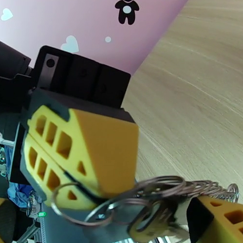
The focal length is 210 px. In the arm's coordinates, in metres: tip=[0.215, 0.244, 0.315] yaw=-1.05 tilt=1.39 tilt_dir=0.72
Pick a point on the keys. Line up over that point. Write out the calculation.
Keys: pixel (158, 222)
Going straight down, the gripper lands at: (103, 213)
Offset right in the picture ≈ 0.023 m
Offset up in the picture ≈ -0.010 m
Picture right, in the arm's axes = (cos(yaw), sin(yaw)) = (cos(-1.05), sin(-1.05)) = (0.498, -0.867)
Picture up, in the arm's axes = (-sin(yaw), cos(yaw)) = (0.867, 0.498)
Move = offset right * picture right + offset up * picture up = 0.023 * (0.498, -0.867) + (-0.010) * (0.867, 0.498) = (0.003, -0.025) m
New position = tip + move = (0.215, 0.244) + (0.003, -0.025) = (0.218, 0.219) m
Length of the move = sqrt(0.003^2 + (-0.025)^2) = 0.025 m
Lined up to begin with (within 0.02 m)? 0.025 >= 0.02, so no
